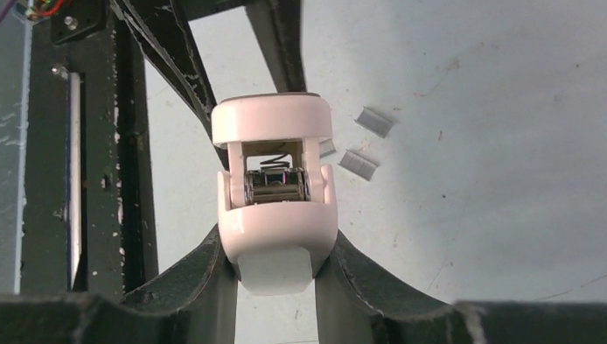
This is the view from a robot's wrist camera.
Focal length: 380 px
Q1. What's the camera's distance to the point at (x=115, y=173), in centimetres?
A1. 34.6 centimetres

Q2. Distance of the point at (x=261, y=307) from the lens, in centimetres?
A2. 27.8 centimetres

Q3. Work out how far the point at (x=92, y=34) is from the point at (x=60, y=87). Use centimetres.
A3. 6.7 centimetres

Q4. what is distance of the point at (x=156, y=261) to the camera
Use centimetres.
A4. 31.5 centimetres

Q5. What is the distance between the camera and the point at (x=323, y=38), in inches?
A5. 12.7 inches

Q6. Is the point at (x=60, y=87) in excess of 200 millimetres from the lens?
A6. yes

